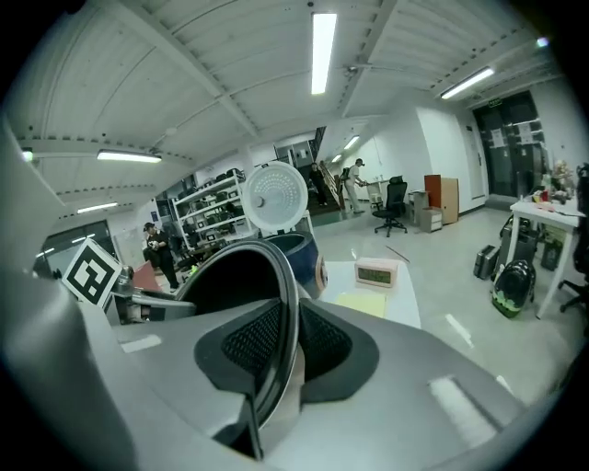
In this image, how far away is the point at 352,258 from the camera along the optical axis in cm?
200.5

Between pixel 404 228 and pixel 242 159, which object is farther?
pixel 242 159

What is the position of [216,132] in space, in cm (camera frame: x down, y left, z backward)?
(-206.9, 156.4, -232.1)

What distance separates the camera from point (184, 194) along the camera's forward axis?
10.073 ft

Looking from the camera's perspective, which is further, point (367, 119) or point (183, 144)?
point (367, 119)

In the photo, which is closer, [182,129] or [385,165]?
[182,129]

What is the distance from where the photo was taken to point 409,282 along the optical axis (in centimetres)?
35.2

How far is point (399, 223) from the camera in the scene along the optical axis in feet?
8.203

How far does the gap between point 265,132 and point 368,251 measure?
3300mm

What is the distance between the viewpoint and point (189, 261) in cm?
278.4

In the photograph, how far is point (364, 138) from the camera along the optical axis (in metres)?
3.753

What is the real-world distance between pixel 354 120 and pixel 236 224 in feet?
12.317

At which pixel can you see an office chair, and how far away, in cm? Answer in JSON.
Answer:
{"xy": [393, 204], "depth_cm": 240.5}

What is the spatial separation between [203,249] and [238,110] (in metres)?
2.710

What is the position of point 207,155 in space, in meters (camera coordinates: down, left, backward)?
(-1.965, 2.193, -3.032)

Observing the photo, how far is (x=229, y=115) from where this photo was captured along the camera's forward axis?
1952mm

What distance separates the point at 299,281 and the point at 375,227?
10.488 ft

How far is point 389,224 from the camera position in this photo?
2467mm
